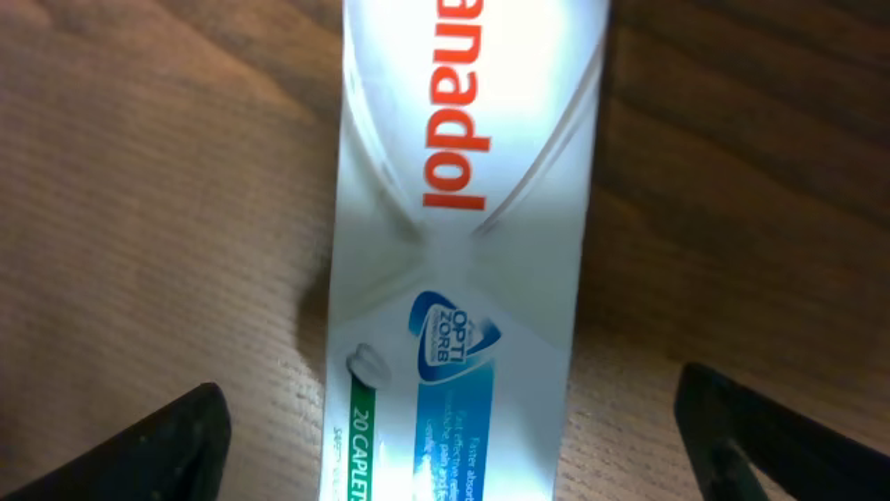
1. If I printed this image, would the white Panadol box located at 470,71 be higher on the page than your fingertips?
Yes.
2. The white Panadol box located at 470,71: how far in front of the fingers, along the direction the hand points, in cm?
1.2 cm.
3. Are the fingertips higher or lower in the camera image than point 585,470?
Higher.
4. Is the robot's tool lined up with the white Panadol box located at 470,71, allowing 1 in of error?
No.
